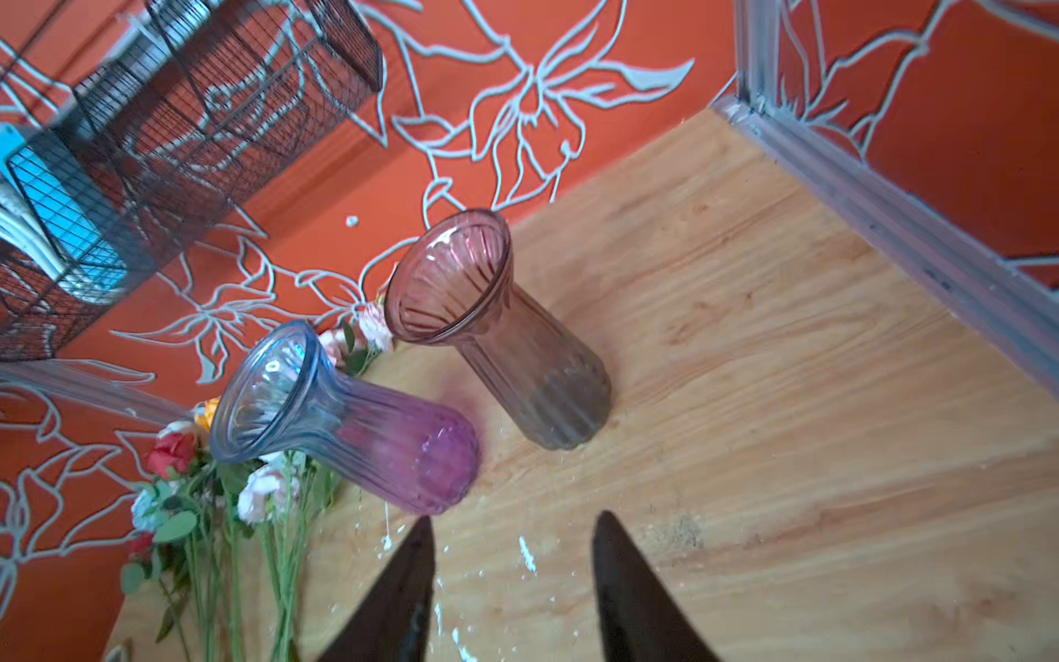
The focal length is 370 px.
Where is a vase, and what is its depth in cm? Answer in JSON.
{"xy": [465, 272], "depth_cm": 28.0}
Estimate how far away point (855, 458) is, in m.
0.261
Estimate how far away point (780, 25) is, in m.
0.419
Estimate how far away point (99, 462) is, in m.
0.686
